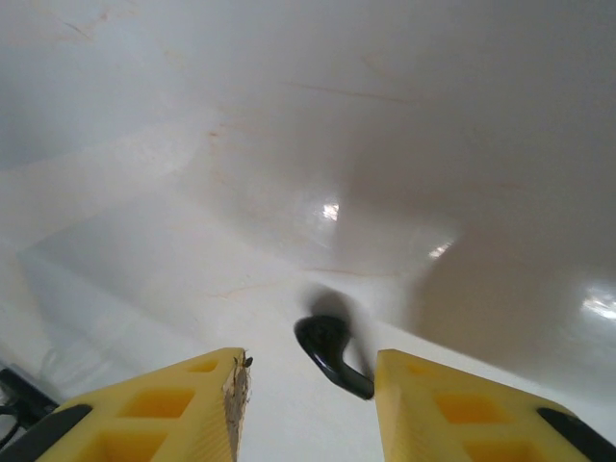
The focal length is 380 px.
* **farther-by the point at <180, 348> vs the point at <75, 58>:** 5.3 cm
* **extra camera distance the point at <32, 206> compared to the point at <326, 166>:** 8.5 cm
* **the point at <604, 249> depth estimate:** 6.8 cm
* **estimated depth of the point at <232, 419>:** 8.0 cm
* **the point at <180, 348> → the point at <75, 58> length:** 11.8 cm
